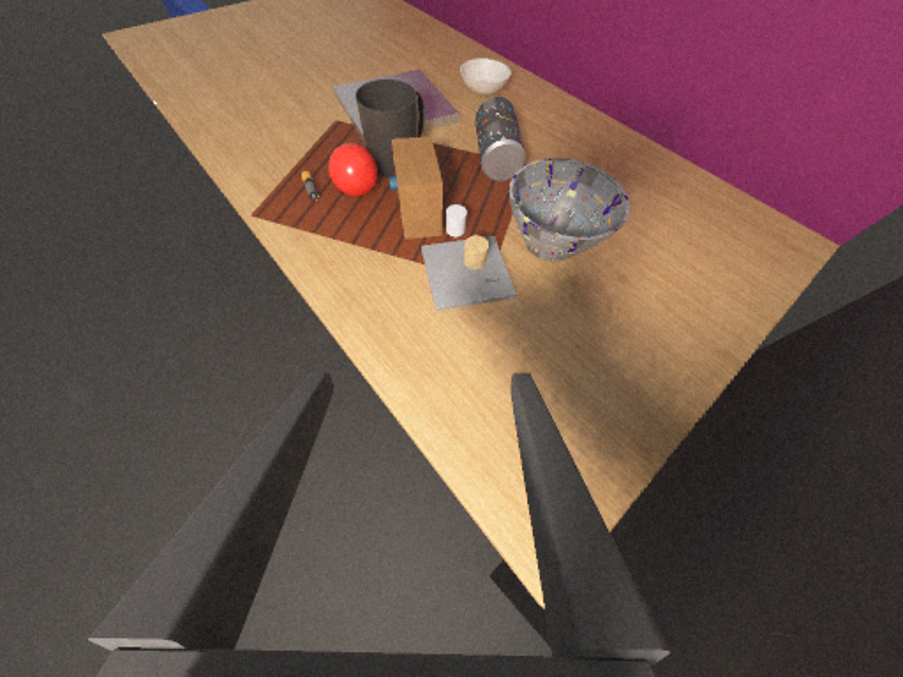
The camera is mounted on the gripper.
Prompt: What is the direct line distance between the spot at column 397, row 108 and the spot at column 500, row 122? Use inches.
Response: 6.1

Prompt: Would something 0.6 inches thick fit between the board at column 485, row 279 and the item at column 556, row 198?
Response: Yes.

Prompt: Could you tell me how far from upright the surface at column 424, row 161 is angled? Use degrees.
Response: 90

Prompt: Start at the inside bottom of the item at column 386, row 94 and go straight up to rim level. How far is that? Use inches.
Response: 3.8

